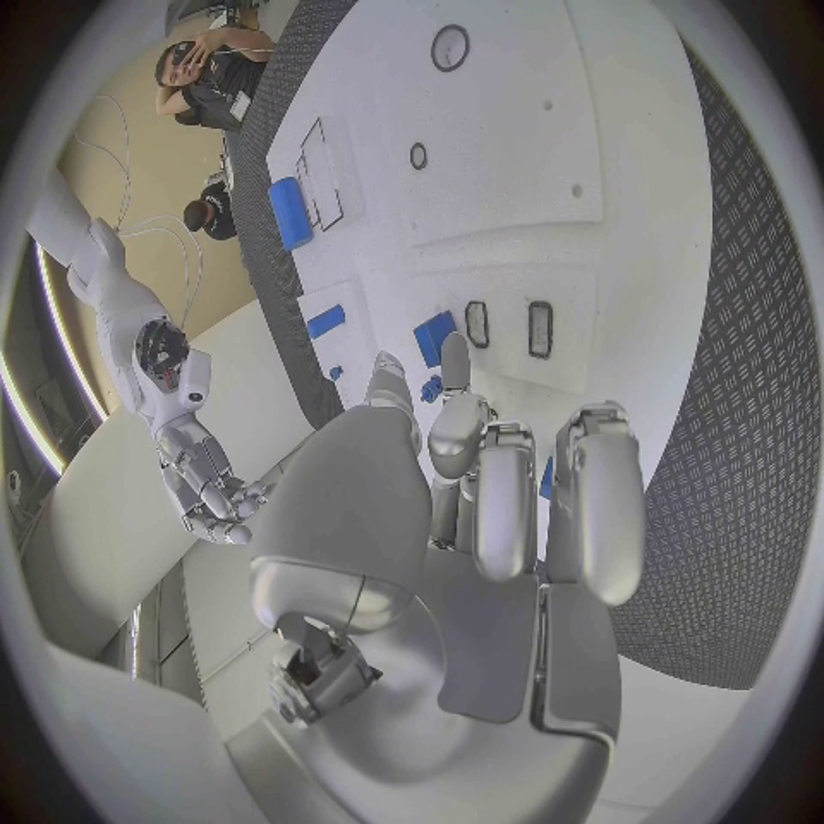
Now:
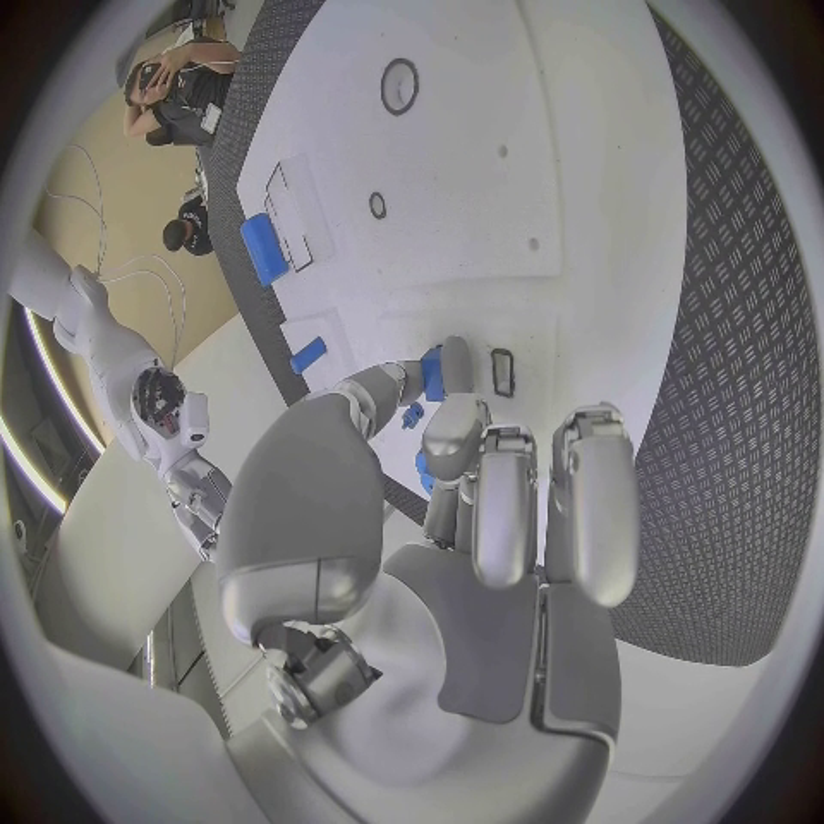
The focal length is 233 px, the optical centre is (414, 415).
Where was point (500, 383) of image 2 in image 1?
[536, 343]
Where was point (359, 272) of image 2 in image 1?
[390, 229]
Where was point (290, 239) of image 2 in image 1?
[320, 198]
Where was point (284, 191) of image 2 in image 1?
[320, 146]
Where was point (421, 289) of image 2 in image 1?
[456, 242]
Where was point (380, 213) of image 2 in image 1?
[420, 164]
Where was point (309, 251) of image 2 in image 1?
[340, 205]
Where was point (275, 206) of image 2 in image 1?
[308, 165]
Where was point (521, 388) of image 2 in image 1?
[558, 347]
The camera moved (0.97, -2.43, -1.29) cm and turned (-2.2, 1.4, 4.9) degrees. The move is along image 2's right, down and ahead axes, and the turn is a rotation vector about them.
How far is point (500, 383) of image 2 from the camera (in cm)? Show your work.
Match in image 1: (536, 343)
Lens distortion: too large to triangulate
Depth by eye ≈ 11.9 cm
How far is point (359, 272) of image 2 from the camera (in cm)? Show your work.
Match in image 1: (390, 229)
Lens distortion: too large to triangulate
Depth by eye ≈ 14.5 cm
